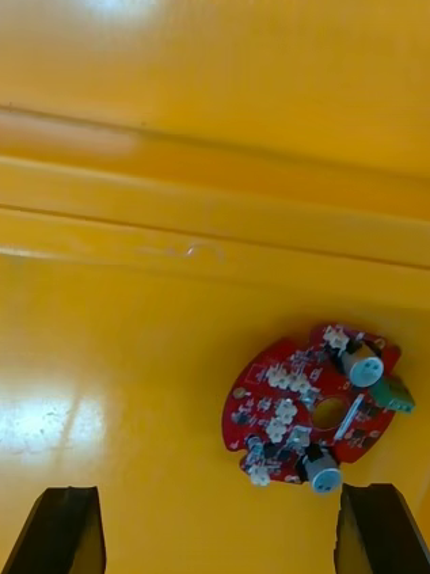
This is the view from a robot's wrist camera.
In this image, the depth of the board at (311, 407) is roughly 10 in.
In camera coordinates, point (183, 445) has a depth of 11 in.
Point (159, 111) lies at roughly 8 in from the camera.
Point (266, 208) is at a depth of 6 in.
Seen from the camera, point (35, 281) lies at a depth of 9 in.
